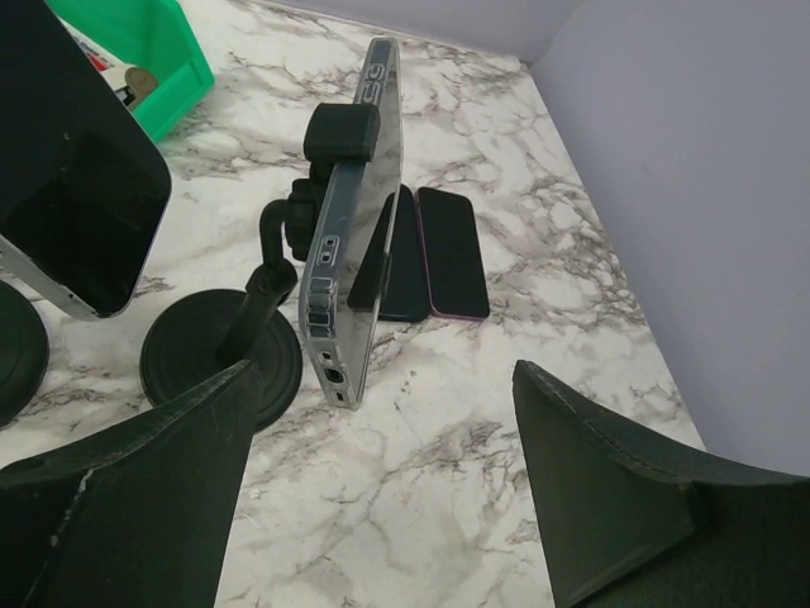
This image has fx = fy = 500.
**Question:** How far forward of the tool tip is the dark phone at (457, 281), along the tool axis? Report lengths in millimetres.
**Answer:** 261 millimetres

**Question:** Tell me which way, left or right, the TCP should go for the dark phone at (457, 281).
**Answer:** Right

